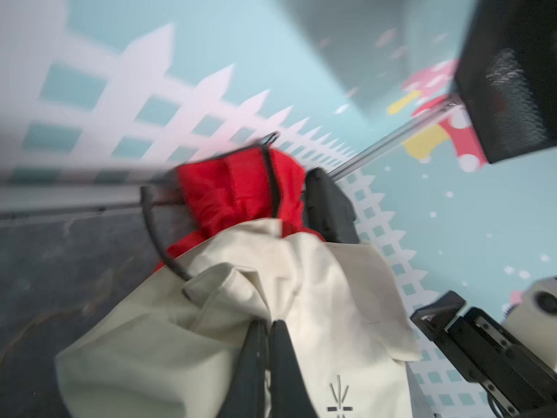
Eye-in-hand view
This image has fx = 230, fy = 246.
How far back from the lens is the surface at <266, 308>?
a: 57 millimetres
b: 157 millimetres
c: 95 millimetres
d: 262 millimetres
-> c
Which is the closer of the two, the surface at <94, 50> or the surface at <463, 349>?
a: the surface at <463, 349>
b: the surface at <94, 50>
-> b
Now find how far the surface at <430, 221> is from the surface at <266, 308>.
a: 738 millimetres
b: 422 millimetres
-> a
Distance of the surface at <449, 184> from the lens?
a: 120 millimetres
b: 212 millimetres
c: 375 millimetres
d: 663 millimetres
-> d
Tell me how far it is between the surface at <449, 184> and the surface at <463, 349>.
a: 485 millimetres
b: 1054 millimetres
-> a
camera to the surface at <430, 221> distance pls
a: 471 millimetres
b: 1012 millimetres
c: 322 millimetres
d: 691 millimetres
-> d
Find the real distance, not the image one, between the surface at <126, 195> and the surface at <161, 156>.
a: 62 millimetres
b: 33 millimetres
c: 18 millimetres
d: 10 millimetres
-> a
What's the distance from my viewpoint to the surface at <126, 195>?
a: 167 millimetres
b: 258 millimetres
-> b
